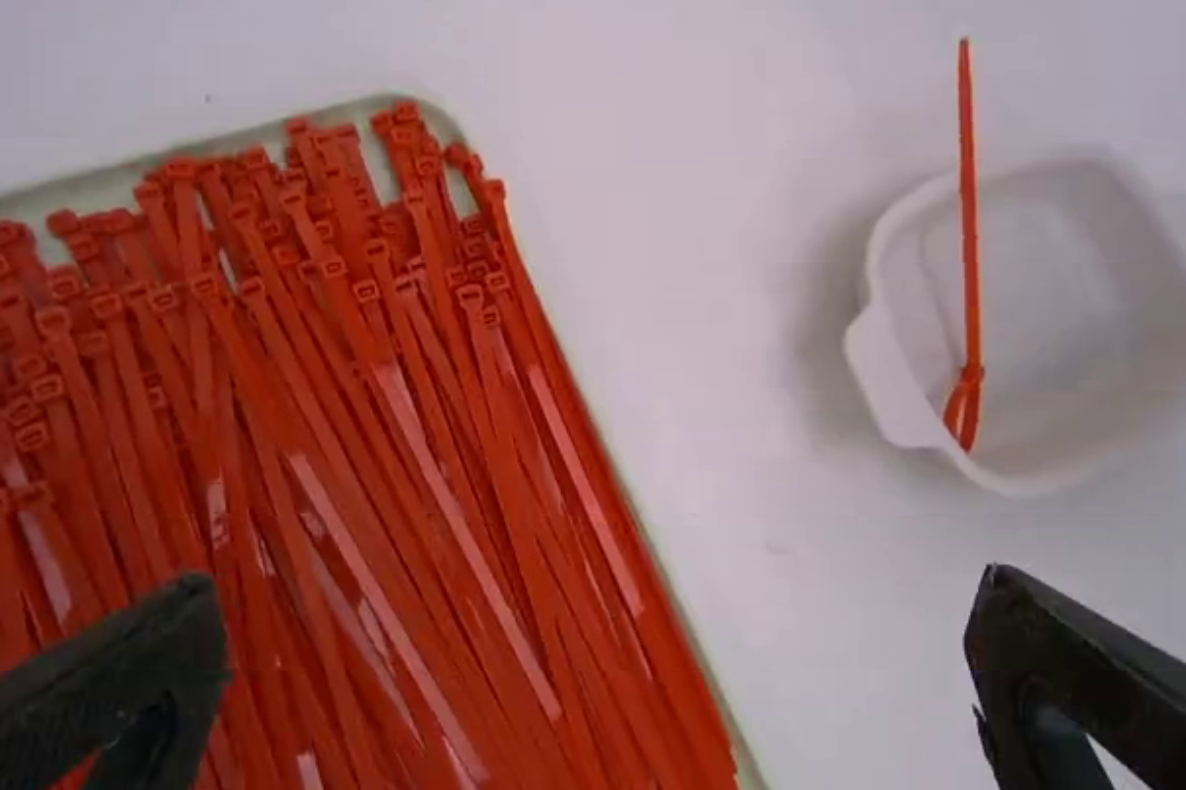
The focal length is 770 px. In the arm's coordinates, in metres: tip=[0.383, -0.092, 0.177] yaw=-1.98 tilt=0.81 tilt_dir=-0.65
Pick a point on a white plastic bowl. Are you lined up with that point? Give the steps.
White plastic bowl: at (1088, 308)
Going straight down, the gripper lands at: (468, 595)
Error right in the image ≈ 0.322 m
Error up in the image ≈ 0.142 m
Image right, in the arm's axes = (cos(yaw), sin(yaw)) = (cos(-1.98), sin(-1.98)) = (-0.398, -0.917)
Image up, in the arm's axes = (-sin(yaw), cos(yaw)) = (0.917, -0.398)
Move = error right · image right + error up · image up = 0.322 · (-0.398, -0.917) + 0.142 · (0.917, -0.398) = (0.002, -0.352) m
New position = tip + move = (0.383, -0.092) + (0.002, -0.352) = (0.385, -0.444) m
Length of the move = √(0.002² + (-0.352)²) = 0.352 m
Lined up (within 0.02 m)? 0.352 ≥ 0.02, so no
